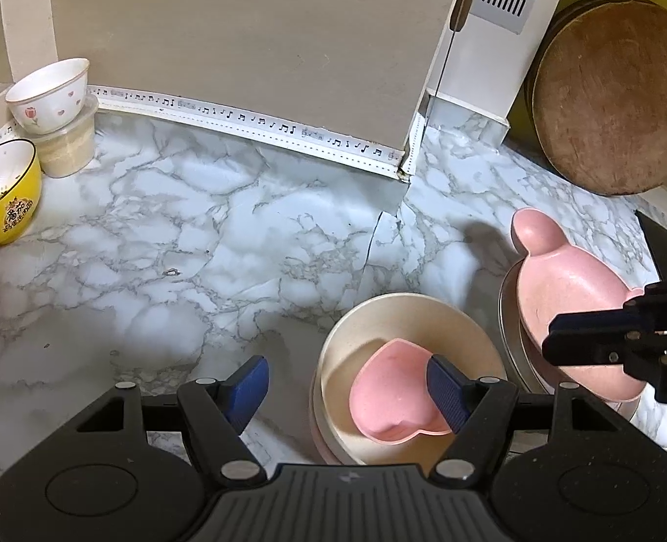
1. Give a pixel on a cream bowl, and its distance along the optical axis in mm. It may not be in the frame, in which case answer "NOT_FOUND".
column 404, row 335, 236 millimeters
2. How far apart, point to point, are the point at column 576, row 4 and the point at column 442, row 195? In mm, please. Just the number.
375
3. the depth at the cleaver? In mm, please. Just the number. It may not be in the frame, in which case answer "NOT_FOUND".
NOT_FOUND
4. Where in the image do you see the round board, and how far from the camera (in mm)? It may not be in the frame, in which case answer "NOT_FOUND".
column 624, row 100, 396 millimeters
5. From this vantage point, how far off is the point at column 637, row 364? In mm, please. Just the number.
119
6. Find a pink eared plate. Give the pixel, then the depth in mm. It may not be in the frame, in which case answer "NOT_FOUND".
column 573, row 291, 339 millimeters
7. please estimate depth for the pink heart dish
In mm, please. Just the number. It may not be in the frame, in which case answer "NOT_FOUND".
222
